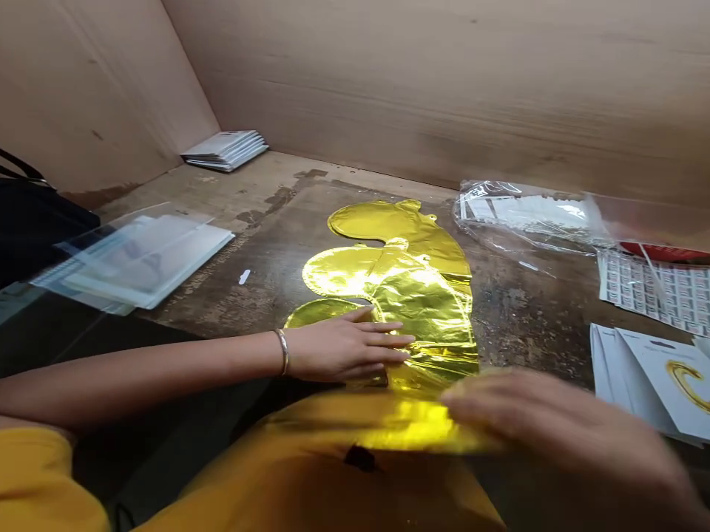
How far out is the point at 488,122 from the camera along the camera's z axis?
17.10 inches

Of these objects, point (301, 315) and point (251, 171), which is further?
point (251, 171)

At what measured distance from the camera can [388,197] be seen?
525mm

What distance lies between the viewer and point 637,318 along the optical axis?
14.68 inches

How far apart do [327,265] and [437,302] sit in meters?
0.196

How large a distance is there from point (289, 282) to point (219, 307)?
0.107 metres

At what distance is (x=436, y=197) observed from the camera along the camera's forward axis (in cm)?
55.4

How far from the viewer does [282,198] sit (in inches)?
20.08

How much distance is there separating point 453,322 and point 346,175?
1.645 ft

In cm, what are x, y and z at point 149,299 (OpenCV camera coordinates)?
(-28.0, 6.1, 32.5)

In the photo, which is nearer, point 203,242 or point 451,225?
point 203,242

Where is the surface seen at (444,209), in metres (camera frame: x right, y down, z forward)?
(0.203, -0.169, 0.523)

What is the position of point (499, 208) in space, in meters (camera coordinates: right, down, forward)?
(0.331, -0.175, 0.527)

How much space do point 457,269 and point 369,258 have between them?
0.150m

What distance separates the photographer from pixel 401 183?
584 millimetres

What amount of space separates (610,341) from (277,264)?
0.529 meters

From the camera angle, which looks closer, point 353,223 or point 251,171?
point 353,223

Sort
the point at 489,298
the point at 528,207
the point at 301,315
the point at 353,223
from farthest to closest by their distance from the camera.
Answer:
the point at 528,207, the point at 353,223, the point at 489,298, the point at 301,315

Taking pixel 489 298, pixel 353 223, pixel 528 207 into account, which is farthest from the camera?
pixel 528 207

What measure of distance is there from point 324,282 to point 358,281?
0.055m

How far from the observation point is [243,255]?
0.406m

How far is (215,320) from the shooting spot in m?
0.333

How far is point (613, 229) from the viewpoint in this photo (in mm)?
493
